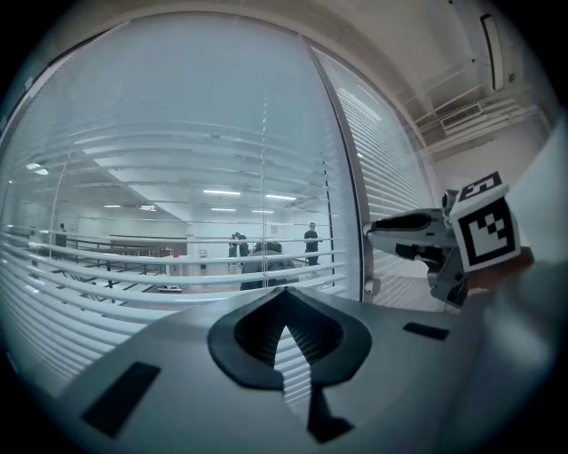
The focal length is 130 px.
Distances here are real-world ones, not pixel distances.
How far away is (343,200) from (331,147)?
0.111m

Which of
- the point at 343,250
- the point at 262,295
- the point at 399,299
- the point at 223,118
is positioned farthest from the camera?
the point at 399,299

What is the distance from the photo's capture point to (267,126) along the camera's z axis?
7.15 inches

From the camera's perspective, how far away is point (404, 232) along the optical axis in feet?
0.458

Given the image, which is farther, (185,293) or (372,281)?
(372,281)

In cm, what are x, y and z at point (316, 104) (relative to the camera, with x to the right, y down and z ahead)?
(7.0, -27.7, 24.0)

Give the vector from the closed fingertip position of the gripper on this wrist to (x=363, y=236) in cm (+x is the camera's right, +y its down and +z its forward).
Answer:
(12.1, -3.5, 9.4)

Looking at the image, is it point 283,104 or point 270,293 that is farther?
point 283,104

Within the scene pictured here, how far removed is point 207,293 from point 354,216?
23.9 cm

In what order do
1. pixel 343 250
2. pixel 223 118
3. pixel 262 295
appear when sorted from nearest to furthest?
pixel 262 295
pixel 223 118
pixel 343 250

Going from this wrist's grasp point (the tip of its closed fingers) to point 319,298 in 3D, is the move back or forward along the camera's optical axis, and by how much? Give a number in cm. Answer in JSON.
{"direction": "back", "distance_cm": 2.8}

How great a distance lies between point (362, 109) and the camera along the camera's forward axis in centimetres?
35.8

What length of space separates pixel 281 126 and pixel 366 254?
0.256 m

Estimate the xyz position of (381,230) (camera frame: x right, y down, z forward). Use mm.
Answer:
(140, 9, 172)

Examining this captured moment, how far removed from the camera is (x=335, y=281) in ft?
0.659

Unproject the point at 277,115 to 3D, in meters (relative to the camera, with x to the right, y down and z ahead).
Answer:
(-0.014, -0.188, 0.192)

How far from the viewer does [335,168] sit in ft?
0.752

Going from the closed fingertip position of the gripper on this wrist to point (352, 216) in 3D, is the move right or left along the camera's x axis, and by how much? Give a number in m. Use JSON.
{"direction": "right", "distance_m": 0.107}

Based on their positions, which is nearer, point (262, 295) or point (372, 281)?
point (262, 295)

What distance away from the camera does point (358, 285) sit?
199 mm

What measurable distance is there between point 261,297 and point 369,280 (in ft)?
0.648

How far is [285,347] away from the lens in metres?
0.143

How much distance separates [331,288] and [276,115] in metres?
0.303

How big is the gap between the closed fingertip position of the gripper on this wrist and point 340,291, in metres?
0.136

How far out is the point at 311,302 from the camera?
0.253ft

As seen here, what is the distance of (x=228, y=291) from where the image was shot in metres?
0.140
